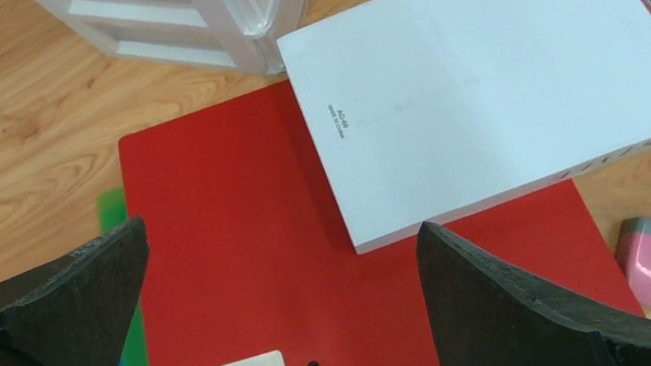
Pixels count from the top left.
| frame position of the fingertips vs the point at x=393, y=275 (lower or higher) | higher |
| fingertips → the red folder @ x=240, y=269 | 0.189m |
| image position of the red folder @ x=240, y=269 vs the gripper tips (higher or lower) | lower |
